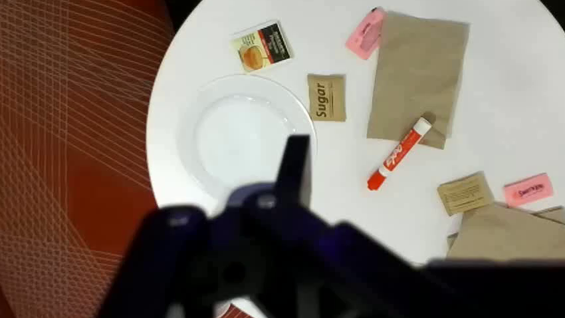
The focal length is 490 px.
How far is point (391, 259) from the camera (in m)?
0.09
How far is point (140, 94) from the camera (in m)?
0.90
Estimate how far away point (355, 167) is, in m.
0.66
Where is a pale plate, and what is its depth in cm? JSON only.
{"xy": [239, 136], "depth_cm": 64.7}
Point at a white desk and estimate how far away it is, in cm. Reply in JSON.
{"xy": [518, 76], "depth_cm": 62.4}
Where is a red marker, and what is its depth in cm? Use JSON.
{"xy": [399, 153], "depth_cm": 63.8}
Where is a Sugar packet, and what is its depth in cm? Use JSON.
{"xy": [327, 98], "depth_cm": 63.3}
